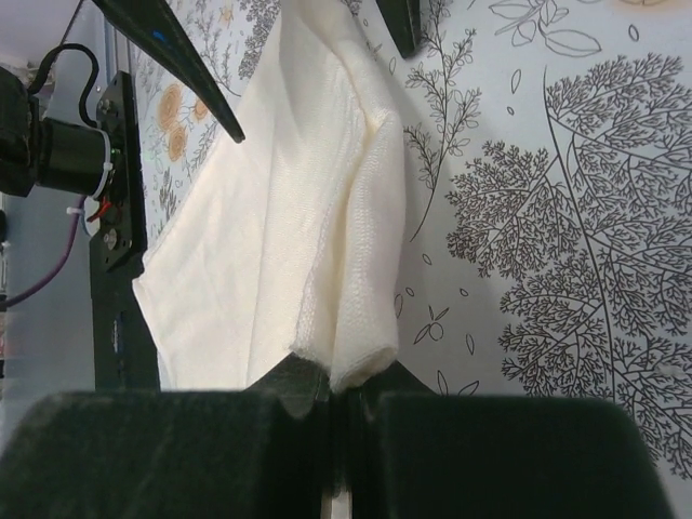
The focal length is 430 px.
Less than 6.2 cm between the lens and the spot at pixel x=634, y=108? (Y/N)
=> N
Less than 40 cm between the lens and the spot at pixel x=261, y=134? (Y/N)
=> Y
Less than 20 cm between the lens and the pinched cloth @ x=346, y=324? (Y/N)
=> Y
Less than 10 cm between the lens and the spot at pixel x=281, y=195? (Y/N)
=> N
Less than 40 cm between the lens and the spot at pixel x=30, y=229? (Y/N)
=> N
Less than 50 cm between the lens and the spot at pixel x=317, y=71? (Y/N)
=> Y
